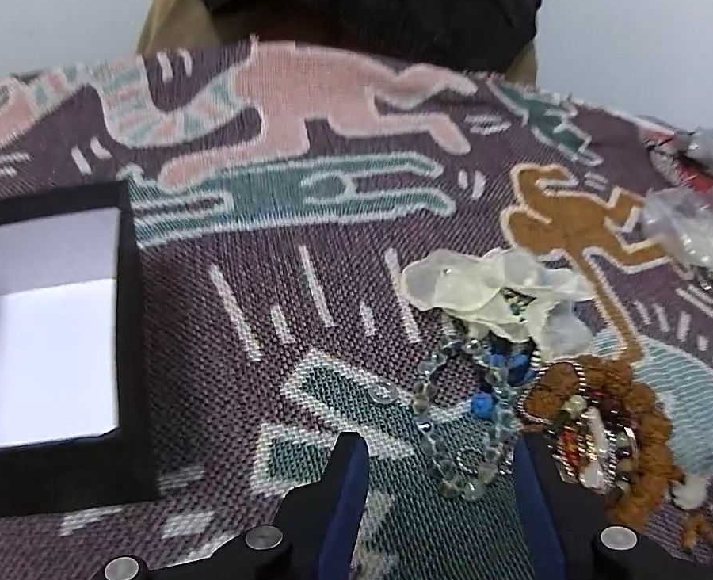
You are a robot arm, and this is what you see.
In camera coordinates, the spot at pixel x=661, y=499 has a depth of 19 centimetres.
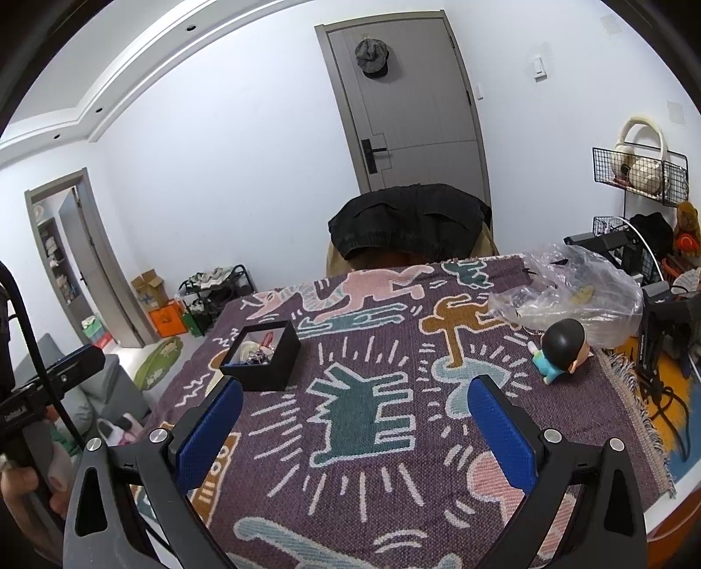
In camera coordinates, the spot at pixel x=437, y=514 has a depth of 19 centimetres.
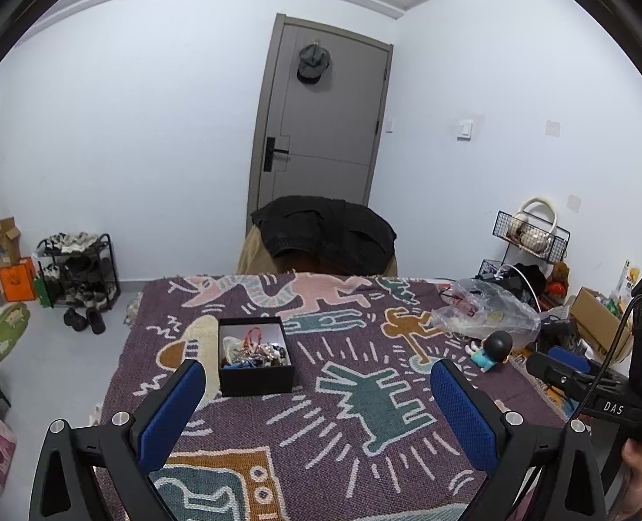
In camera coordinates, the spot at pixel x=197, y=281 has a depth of 57 centimetres.
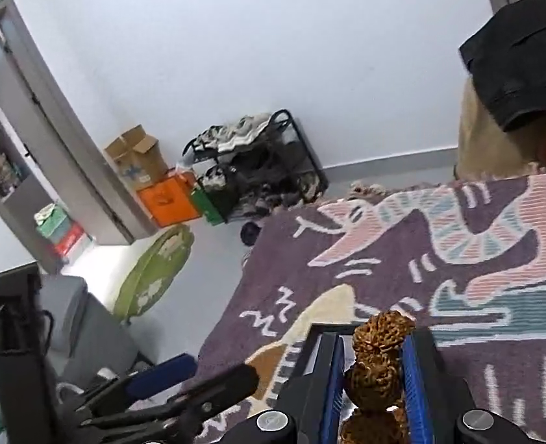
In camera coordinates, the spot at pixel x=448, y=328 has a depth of 32 centimetres.
